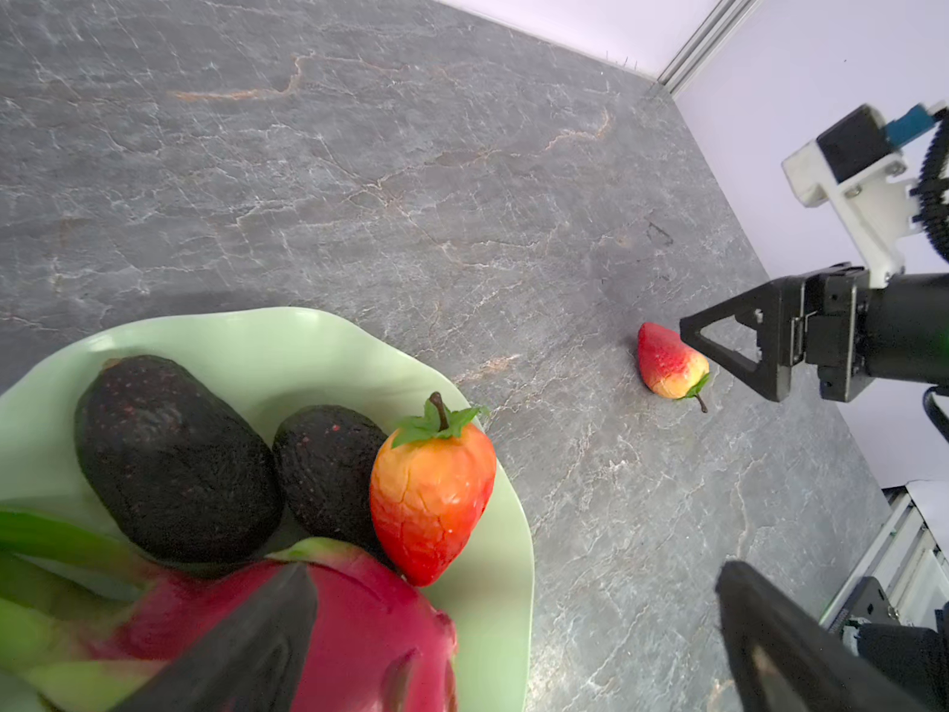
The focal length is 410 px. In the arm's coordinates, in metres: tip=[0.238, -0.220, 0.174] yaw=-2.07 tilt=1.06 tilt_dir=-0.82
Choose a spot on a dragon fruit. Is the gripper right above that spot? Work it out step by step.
Dragon fruit: pixel (373, 633)
Going straight down, the gripper lands at: (397, 596)
Offset right in the picture: about -0.009 m
Offset up in the picture: about -0.011 m
Picture right, in the arm's axes = (cos(yaw), sin(yaw)) = (cos(-2.07), sin(-2.07)) = (-0.479, -0.878)
Picture up, in the arm's axes = (-sin(yaw), cos(yaw)) = (0.878, -0.479)
Move = offset right * picture right + offset up * picture up = -0.009 * (-0.479, -0.878) + (-0.011) * (0.878, -0.479) = (-0.005, 0.013) m
Target = tip + move = (0.238, -0.220) + (-0.005, 0.013) = (0.233, -0.207) m
Length of the move = sqrt((-0.005)^2 + 0.013^2) = 0.014 m
Lined up (within 0.02 m)? 0.014 < 0.02, so yes
